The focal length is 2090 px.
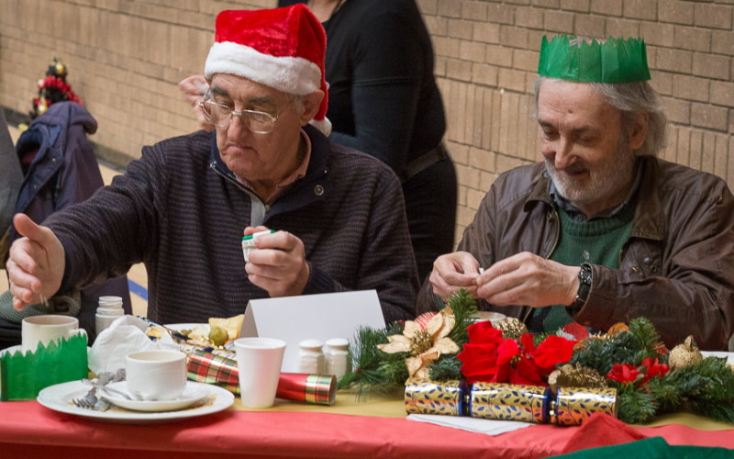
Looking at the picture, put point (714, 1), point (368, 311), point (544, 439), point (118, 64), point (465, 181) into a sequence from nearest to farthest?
point (544, 439) < point (368, 311) < point (714, 1) < point (465, 181) < point (118, 64)

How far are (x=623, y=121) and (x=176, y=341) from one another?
70.2 inches

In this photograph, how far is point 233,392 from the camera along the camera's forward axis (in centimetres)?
414

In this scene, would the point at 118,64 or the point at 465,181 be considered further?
the point at 118,64

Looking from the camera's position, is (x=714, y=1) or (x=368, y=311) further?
(x=714, y=1)

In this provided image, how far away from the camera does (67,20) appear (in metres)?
23.6

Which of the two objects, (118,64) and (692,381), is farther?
(118,64)

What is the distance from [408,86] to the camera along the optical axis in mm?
6560

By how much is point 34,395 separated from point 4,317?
2.29 m

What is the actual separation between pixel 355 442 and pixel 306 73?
6.94ft

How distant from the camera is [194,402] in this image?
152 inches

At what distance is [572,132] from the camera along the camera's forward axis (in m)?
5.75

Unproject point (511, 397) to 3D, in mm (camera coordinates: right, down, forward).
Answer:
(271, 315, 3909)

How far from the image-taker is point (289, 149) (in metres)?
5.66

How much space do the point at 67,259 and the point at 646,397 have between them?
165 centimetres

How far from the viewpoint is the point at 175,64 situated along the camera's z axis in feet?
64.2

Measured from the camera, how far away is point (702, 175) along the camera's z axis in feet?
19.3

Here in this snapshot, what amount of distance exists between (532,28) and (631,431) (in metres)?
8.19

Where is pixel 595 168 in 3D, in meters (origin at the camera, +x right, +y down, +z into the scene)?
(0.63, -0.17, 5.75)

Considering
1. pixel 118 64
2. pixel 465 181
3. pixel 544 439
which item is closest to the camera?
pixel 544 439

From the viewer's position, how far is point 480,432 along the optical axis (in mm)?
3787

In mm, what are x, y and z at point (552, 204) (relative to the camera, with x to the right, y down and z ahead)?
(535, -73, 6004)

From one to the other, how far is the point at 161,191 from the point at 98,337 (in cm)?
149
